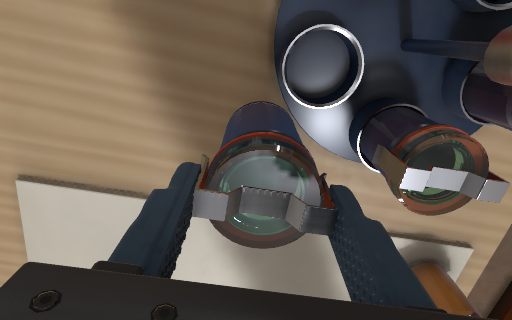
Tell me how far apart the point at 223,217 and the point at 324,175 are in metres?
0.063

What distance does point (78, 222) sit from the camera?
32.3cm

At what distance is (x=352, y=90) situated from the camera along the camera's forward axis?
237 mm

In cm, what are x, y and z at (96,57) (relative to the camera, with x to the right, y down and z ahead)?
(-14.1, -9.1, 26.4)

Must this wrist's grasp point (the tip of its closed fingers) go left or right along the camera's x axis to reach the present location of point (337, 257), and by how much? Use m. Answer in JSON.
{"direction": "right", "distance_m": 0.031}

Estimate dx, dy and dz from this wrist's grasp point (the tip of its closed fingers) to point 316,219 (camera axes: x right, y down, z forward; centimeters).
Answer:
(2.3, 1.1, -1.9)

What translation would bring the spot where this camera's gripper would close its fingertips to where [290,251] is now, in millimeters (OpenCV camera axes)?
(35, 88, 186)

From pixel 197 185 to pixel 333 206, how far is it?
0.061 m

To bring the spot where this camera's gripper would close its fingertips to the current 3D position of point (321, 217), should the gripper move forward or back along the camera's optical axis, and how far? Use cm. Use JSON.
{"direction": "back", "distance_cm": 1.9}

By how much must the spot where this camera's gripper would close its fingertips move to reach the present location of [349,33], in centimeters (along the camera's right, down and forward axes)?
(6.5, -10.9, 6.9)

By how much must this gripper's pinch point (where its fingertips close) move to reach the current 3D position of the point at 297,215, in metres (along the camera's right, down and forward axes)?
(0.015, 0.010, -0.016)

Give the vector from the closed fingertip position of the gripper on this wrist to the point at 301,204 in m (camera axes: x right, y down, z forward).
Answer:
(0.016, 0.004, -0.019)

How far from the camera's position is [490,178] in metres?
0.189

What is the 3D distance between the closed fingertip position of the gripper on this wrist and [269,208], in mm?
13

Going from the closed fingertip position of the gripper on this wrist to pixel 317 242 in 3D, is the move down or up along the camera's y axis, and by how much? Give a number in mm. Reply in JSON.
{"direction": "down", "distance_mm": 76}

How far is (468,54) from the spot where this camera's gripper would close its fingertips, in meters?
0.140

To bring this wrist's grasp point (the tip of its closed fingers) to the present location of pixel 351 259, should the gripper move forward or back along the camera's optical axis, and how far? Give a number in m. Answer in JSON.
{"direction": "back", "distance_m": 0.041}

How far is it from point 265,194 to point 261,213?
1.0 cm

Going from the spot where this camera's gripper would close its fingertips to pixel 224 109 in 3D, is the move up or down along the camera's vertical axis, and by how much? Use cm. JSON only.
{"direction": "up", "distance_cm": 6.4}

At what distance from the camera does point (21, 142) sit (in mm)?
296
